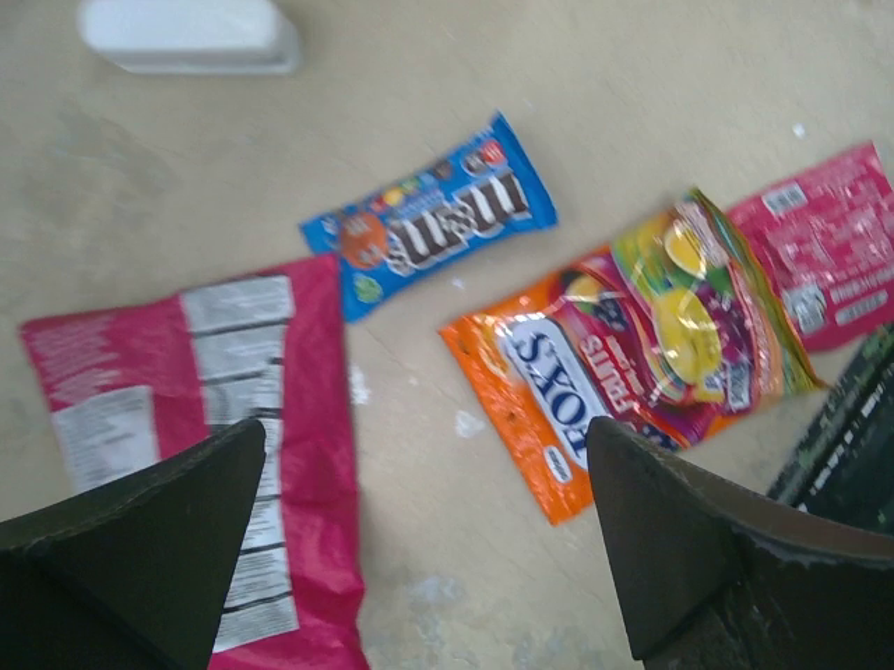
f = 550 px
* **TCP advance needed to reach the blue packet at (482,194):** 17.0 cm
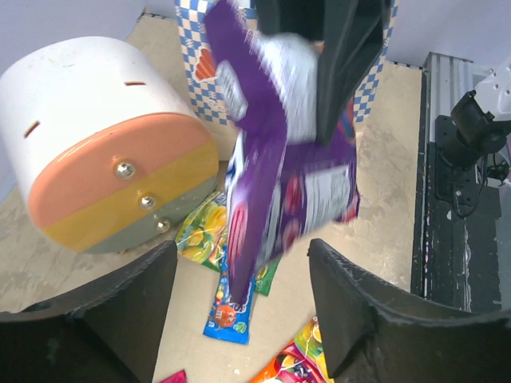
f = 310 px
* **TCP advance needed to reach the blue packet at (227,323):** 8.1 cm
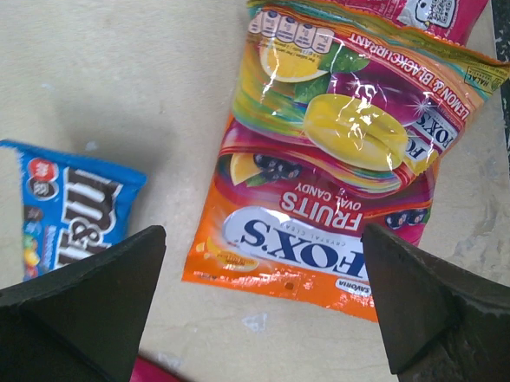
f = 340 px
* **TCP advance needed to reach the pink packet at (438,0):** 9.2 cm
